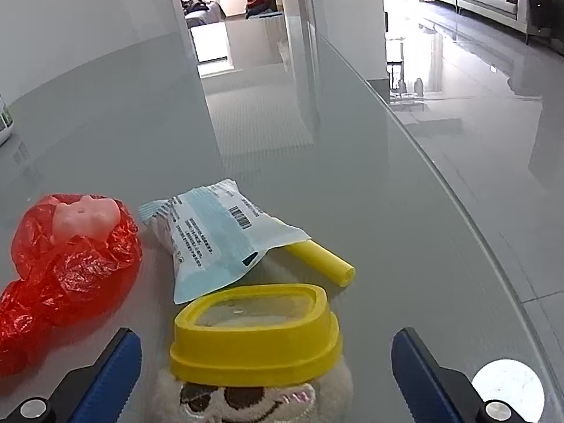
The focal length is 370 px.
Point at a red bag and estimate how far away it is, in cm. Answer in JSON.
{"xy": [74, 281], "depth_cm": 18.6}
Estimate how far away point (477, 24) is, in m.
3.491
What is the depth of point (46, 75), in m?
1.337
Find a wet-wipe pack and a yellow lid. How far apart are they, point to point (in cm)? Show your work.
Wet-wipe pack: pixel (212, 230), depth ~ 19.2 cm
Yellow lid: pixel (246, 334), depth ~ 12.3 cm
Difference in the image plane ~ 4.4 cm
Depth difference = 19.2 - 12.3 = 6.9 cm
Distance = sqrt(difference in the image plane**2 + depth difference**2) = sqrt(4.4**2 + 6.9**2) = 8.2 cm
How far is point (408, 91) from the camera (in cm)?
211.2
